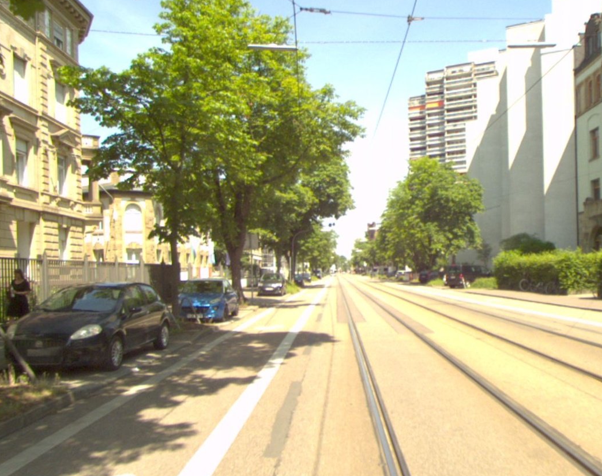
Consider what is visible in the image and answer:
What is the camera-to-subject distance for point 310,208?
48555 millimetres

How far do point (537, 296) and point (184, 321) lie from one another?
18747 mm

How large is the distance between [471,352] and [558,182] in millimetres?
38066

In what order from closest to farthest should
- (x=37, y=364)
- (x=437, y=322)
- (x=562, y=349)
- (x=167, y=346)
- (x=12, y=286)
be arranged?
(x=37, y=364) < (x=562, y=349) < (x=167, y=346) < (x=12, y=286) < (x=437, y=322)

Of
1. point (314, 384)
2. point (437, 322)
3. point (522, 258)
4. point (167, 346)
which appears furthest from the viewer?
point (522, 258)

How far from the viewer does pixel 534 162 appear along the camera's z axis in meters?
49.8

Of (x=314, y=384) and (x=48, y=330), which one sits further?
(x=48, y=330)

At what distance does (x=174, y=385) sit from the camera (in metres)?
8.37

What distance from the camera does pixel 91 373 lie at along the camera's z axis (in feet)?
28.1

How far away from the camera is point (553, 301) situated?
2234cm

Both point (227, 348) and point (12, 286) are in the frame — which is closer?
point (227, 348)

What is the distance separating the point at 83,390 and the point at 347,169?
42.3 metres

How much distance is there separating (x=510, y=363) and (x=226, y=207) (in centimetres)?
1799

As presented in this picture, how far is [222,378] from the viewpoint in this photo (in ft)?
28.6

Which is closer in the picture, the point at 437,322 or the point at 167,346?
the point at 167,346

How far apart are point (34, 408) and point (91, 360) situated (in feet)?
5.76

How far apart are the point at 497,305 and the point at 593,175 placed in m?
18.1

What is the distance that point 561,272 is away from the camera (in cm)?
2518

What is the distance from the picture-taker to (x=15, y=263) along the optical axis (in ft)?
49.5

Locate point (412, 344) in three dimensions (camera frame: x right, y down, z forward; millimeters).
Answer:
(2423, 2283, 10848)

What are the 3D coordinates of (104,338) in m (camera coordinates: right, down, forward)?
(-3.12, 1.66, 8.89)

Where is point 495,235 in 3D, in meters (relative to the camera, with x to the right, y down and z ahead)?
(24.72, -0.25, 63.53)

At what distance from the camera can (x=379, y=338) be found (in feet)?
40.0
